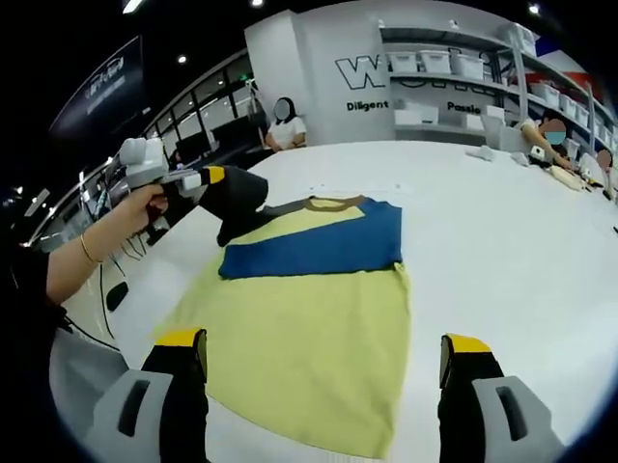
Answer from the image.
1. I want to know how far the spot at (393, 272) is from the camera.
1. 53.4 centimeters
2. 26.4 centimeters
2
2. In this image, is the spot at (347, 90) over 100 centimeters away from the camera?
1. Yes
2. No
1
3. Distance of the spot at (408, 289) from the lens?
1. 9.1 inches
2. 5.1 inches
1
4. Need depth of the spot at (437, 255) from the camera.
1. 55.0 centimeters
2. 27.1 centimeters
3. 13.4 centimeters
2
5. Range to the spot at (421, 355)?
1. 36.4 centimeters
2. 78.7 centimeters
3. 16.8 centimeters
3
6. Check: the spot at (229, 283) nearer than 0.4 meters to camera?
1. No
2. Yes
2
